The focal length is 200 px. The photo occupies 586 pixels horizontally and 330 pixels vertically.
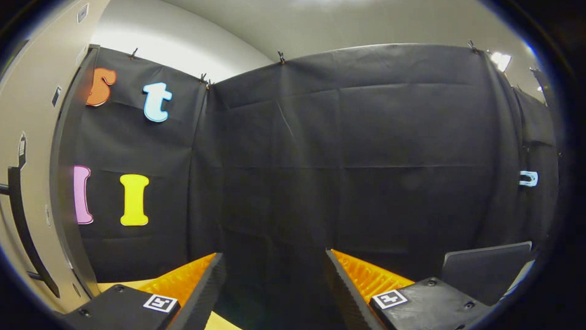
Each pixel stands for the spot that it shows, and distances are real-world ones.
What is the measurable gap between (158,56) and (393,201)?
5.411ft

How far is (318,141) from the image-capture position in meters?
0.846

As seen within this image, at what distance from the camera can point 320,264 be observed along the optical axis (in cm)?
74.4

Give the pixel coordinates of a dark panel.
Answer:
[486, 271]

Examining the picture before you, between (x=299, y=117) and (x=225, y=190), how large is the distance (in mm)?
590

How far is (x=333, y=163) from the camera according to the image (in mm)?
803

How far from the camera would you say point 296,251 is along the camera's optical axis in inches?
31.58

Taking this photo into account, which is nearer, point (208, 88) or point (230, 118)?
point (230, 118)

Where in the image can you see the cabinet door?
[34, 185]

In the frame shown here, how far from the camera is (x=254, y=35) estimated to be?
1.976 meters

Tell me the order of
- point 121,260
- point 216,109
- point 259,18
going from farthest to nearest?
point 259,18 → point 216,109 → point 121,260

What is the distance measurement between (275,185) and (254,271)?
1.745 ft

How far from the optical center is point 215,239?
1.006 m

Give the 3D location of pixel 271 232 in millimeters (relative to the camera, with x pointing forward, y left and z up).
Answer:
(869, 95, -359)

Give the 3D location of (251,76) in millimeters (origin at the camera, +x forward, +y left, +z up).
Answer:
(1093, 248, 631)

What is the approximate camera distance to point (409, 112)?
2.261ft

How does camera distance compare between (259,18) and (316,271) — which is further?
(259,18)

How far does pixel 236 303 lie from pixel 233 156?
40.04 inches

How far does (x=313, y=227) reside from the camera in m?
0.790
